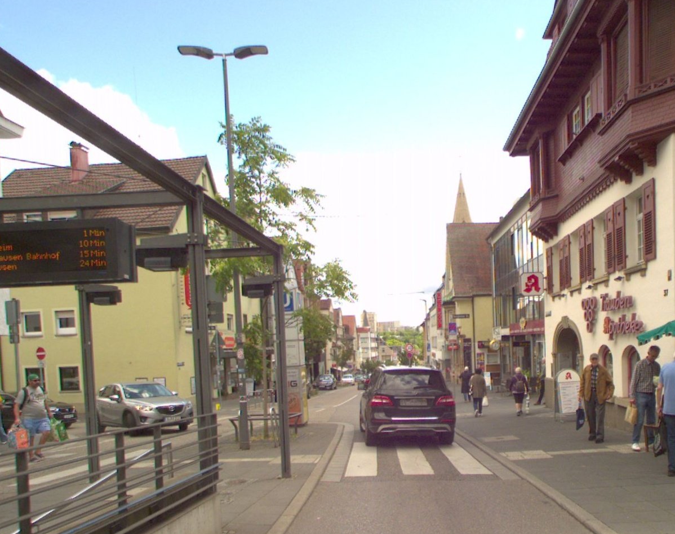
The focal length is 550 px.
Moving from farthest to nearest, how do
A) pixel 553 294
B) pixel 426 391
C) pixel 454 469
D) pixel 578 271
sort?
pixel 553 294 → pixel 578 271 → pixel 426 391 → pixel 454 469

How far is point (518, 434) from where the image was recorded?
476 inches

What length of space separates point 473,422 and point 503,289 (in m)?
31.3

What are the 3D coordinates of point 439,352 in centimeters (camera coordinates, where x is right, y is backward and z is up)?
(1223, -6342, -994)

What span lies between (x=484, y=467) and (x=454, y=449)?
2.18 m

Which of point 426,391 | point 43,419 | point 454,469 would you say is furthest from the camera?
point 43,419

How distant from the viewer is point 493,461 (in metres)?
8.83

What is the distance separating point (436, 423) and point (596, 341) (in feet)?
18.1

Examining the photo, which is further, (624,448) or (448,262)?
(448,262)

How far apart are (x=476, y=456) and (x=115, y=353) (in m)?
23.1

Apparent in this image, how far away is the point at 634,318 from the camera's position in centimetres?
1082

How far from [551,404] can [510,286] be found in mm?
20117

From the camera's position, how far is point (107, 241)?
5407mm

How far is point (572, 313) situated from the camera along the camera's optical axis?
1537cm

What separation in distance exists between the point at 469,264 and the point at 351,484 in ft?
136

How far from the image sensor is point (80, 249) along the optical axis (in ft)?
18.1

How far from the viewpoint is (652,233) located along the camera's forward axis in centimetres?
1020

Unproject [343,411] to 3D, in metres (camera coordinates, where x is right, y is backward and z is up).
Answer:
(0.25, -21.92, -5.84)

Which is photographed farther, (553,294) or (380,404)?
(553,294)

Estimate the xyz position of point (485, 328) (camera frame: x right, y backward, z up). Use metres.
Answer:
(12.38, -44.33, -4.96)

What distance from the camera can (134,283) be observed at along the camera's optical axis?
5636 millimetres

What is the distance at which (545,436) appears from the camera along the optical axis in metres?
11.2

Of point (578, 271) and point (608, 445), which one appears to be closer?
point (608, 445)
